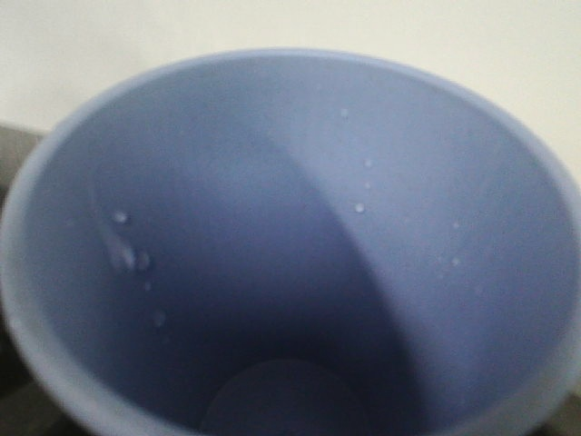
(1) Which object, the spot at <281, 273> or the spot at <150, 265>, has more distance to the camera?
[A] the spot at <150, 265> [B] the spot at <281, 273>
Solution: [B]
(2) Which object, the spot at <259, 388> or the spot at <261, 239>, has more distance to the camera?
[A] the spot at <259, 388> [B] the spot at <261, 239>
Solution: [A]
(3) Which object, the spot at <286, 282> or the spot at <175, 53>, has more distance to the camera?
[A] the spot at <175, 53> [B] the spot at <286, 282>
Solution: [A]
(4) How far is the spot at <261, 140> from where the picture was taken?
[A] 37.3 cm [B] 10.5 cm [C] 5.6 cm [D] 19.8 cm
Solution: [B]
